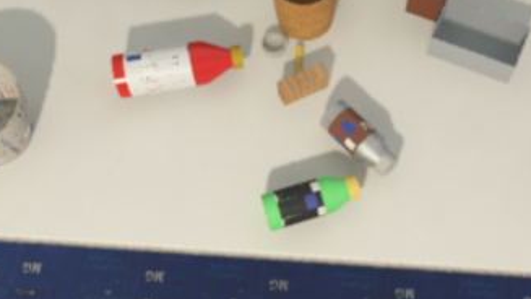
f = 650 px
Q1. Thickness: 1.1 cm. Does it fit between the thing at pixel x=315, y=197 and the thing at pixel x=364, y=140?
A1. yes

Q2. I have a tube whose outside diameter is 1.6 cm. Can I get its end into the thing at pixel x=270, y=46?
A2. yes

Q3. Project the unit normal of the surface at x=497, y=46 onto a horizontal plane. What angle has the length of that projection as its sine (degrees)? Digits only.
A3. 1

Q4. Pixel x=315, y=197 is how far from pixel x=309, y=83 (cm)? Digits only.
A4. 16.5

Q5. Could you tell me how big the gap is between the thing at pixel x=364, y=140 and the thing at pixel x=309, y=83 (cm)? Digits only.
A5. 4.2

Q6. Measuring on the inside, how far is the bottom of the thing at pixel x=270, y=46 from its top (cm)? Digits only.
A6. 1.1

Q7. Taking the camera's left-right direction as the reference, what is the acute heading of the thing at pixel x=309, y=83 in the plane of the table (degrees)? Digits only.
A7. 25

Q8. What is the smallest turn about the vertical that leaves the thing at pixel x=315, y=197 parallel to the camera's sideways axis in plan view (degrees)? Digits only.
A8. 16

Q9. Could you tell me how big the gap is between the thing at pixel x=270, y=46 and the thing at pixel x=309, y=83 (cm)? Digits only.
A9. 5.1

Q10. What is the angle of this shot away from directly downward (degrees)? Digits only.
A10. 26

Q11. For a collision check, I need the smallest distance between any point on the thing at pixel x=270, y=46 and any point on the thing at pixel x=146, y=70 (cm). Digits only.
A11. 2.9

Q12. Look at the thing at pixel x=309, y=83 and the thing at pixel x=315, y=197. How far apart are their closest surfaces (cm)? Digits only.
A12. 12.3

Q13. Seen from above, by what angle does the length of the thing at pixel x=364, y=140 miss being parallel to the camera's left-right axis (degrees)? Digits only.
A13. 49

